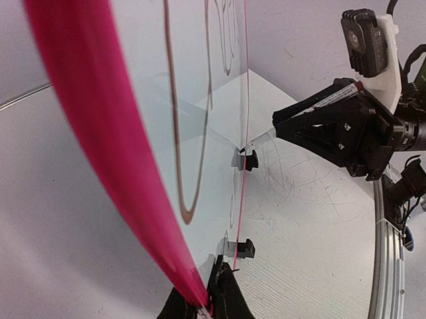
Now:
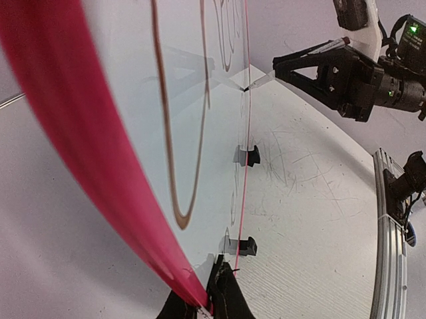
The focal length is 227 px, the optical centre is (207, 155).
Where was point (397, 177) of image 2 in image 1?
[395, 181]
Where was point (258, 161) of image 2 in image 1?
[256, 166]
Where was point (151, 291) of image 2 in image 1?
[149, 292]
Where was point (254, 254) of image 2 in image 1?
[252, 256]
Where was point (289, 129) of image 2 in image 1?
hidden
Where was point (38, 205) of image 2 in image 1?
[38, 205]
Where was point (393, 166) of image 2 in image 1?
[391, 171]
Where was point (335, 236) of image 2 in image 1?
[332, 241]
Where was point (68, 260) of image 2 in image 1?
[67, 260]
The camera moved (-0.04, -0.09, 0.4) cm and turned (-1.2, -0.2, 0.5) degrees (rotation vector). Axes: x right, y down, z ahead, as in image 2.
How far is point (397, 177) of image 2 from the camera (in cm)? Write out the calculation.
Match in image 1: (395, 181)
Lens distortion: too large to triangulate
Depth ≈ 56.3 cm
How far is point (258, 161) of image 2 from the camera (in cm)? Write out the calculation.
Match in image 1: (256, 166)
Lens distortion: small
Corrected for the turn = (256, 166) rotated by (1.2, 0.2, -0.5) degrees = (257, 161)
Disparity in x = 257 − 258 = -1 px, too small to triangulate
Depth ≈ 36.3 cm
